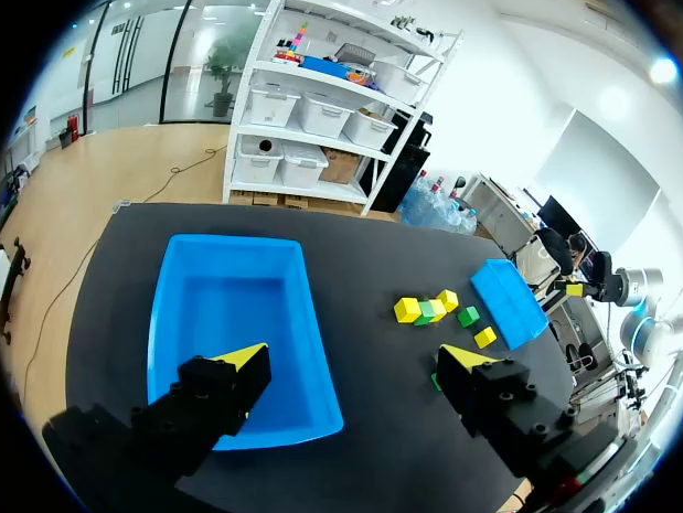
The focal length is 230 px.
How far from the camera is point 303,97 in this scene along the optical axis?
4.035ft

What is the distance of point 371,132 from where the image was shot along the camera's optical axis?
1.389 metres

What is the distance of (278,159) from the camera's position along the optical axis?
132.9 cm

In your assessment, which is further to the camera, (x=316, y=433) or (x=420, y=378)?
(x=420, y=378)

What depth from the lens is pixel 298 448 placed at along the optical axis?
18.3 cm

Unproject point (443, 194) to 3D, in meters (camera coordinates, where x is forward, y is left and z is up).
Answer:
(1.904, -0.908, 0.564)

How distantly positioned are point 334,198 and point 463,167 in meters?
1.578

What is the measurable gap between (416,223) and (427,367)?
1.763 m

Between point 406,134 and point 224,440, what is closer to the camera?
point 224,440

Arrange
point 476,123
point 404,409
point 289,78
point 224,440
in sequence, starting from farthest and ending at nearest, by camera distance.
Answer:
1. point 476,123
2. point 289,78
3. point 404,409
4. point 224,440

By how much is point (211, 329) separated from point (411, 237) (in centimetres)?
47.1

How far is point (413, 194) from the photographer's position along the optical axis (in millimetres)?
1914

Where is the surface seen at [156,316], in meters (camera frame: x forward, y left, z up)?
(0.162, 0.176, -0.054)

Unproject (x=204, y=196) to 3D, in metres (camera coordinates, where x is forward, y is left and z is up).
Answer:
(1.364, 0.943, 0.413)

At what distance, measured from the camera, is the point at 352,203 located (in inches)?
76.74

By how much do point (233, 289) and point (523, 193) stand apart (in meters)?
3.279

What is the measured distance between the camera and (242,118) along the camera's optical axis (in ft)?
3.709

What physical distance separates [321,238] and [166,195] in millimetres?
1477

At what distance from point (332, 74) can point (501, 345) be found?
4.801 feet

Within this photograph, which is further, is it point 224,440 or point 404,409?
point 404,409

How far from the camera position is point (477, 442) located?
0.756ft

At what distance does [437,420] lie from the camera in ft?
0.823

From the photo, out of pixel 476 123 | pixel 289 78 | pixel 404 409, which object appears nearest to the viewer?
pixel 404 409
